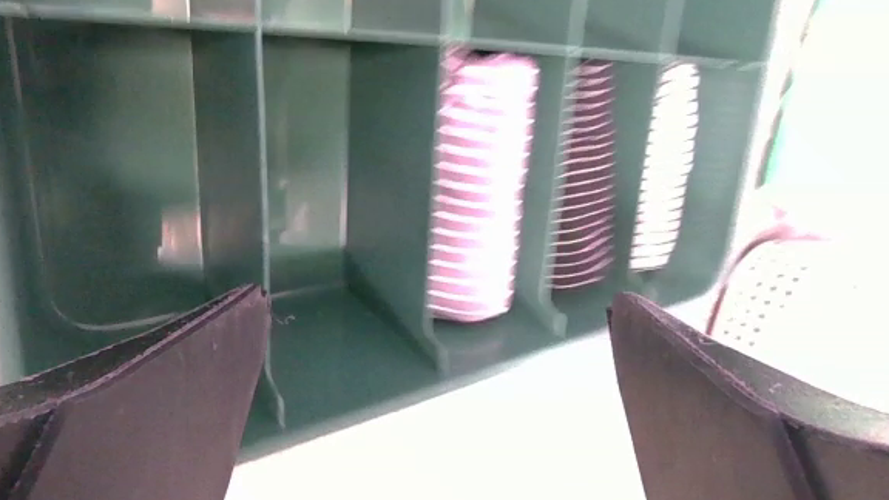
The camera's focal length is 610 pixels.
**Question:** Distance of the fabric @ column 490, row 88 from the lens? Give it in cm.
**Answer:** 21 centimetres

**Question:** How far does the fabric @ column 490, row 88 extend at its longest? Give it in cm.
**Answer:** 10 centimetres

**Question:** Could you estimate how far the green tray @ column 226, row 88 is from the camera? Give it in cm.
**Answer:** 18 centimetres

